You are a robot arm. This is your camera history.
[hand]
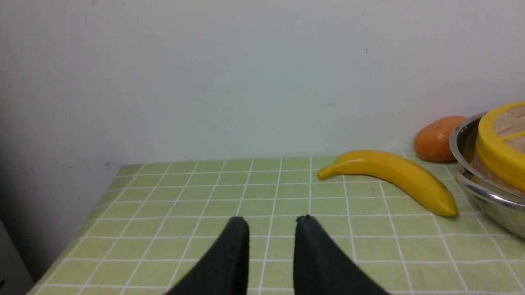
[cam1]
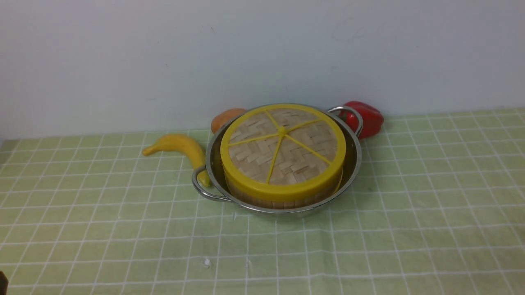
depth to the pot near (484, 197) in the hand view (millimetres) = 357
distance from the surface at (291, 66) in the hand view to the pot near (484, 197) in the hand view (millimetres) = 273
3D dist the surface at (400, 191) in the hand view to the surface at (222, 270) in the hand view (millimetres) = 429
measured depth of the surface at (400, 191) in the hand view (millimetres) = 470
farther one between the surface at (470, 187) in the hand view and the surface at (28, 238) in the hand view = surface at (28, 238) in the hand view
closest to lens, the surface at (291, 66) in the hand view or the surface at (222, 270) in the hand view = surface at (222, 270) in the hand view
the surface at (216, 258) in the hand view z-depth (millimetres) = 88
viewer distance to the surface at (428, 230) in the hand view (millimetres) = 399
